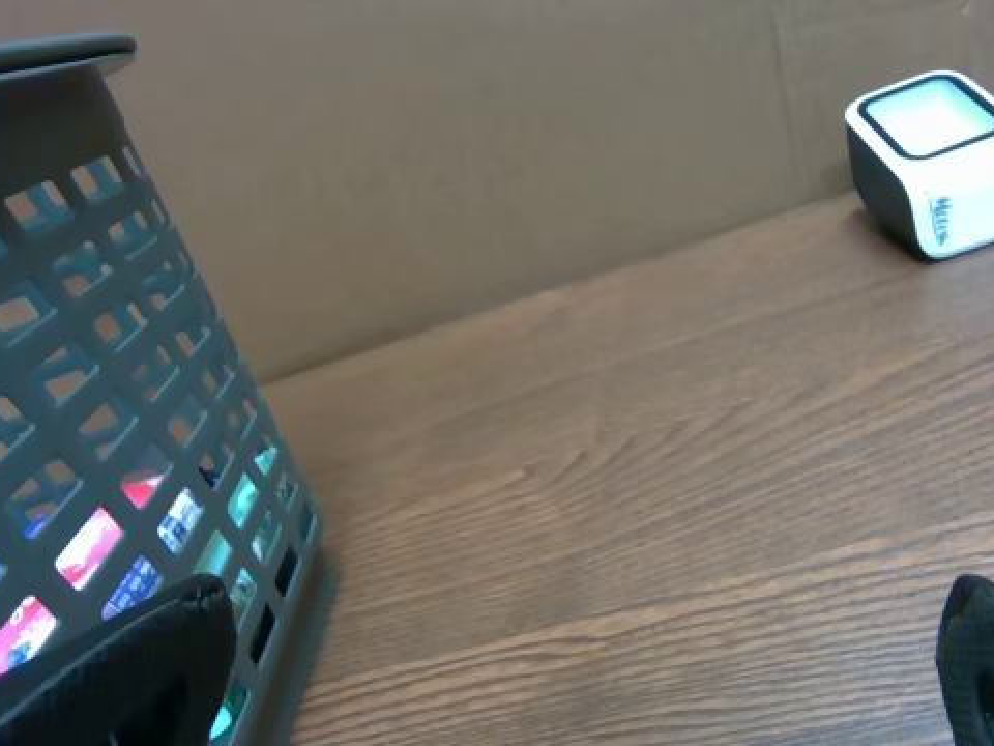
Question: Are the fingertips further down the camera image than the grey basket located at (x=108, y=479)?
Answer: Yes

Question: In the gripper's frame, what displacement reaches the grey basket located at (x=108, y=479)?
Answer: 163 mm to the left / 63 mm down / 123 mm forward

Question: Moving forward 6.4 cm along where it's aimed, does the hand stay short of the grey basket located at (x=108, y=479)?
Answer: Yes

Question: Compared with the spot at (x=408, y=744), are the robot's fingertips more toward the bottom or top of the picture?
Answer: Top

